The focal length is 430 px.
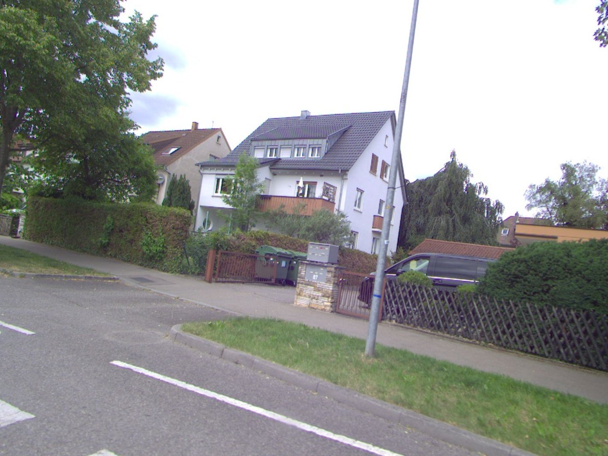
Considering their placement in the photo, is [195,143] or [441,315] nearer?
[441,315]

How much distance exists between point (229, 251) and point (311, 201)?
447 inches

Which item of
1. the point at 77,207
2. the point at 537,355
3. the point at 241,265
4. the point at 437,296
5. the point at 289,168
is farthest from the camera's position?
the point at 289,168

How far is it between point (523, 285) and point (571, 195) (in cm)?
2939

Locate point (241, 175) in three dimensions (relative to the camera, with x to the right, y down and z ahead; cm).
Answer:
(-385, -312, 2708)

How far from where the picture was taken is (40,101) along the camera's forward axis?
12.5 metres

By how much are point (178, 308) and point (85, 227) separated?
1068 centimetres

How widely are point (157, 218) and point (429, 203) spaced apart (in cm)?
2802

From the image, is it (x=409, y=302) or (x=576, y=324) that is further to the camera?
(x=409, y=302)

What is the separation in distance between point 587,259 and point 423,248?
994 inches

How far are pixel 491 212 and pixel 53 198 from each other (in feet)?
107

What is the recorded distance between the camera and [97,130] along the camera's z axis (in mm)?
16269

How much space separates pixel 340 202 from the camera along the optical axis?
88.6ft

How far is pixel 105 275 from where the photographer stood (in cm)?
1191

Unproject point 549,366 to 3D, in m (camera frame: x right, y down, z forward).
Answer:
(4.13, 2.23, 6.86)

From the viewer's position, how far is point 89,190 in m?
18.9

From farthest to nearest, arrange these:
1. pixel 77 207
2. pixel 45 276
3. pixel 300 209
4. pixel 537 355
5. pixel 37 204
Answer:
1. pixel 300 209
2. pixel 37 204
3. pixel 77 207
4. pixel 45 276
5. pixel 537 355

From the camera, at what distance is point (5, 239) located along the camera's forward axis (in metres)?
20.7

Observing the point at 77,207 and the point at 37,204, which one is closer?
the point at 77,207

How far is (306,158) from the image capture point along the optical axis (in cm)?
2963

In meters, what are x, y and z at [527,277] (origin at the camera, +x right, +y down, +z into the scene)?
(4.16, 0.88, 7.69)

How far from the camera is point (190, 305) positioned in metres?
9.66

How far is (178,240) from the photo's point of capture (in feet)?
46.1
